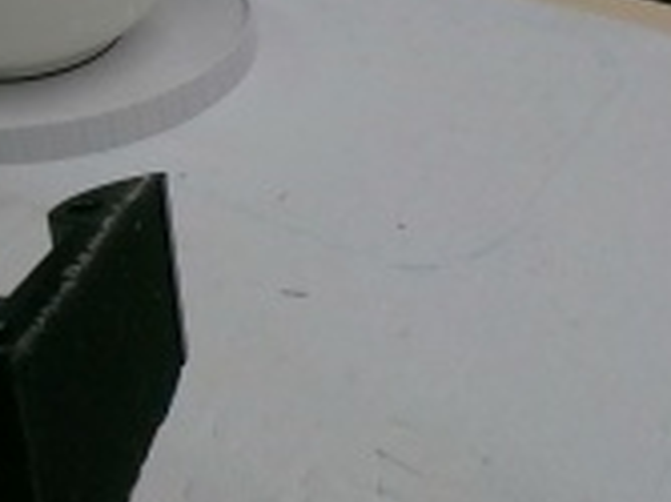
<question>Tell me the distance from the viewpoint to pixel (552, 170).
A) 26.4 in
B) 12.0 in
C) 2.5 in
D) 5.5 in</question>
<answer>B</answer>
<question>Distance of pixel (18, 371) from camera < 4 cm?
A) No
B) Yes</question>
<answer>A</answer>
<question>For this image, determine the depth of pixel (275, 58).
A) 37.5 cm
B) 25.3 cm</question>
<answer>A</answer>
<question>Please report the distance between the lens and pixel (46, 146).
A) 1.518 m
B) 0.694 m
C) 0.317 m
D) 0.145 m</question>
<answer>C</answer>
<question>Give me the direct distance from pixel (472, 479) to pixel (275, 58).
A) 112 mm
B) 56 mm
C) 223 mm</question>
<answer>C</answer>
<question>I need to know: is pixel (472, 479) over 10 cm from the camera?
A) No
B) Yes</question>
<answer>B</answer>
